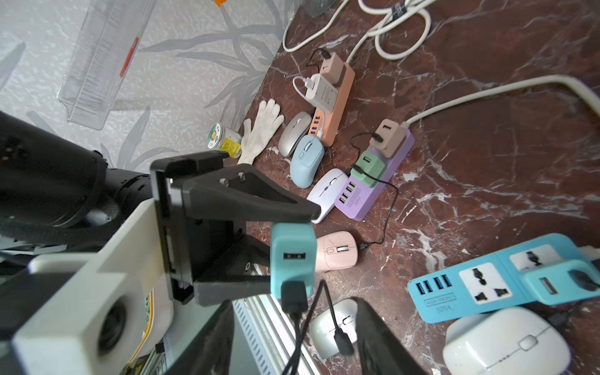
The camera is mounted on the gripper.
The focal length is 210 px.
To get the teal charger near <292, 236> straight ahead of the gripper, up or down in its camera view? Looks like up.
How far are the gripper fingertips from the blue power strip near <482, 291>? 26.0 centimetres, roughly.
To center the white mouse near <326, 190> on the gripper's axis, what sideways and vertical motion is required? The in-plane displacement from the gripper axis to the white mouse near <326, 190> amounts to 6.0 centimetres to the right and 9.5 centimetres down.
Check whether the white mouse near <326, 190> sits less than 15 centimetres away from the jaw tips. No
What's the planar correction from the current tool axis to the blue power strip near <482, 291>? Move 21.1 centimetres to the right and 11.3 centimetres down.
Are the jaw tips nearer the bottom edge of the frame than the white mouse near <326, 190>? Yes.
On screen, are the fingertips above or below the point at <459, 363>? The fingertips appear above the point at <459, 363> in the image.
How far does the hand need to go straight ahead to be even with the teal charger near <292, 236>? 3.0 centimetres or so.
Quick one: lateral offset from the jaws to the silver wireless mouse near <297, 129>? It's 0.6 centimetres to the right.
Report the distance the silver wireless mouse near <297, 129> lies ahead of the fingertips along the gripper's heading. Roughly 43.9 centimetres.
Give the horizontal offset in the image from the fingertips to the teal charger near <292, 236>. 0.1 centimetres to the left.
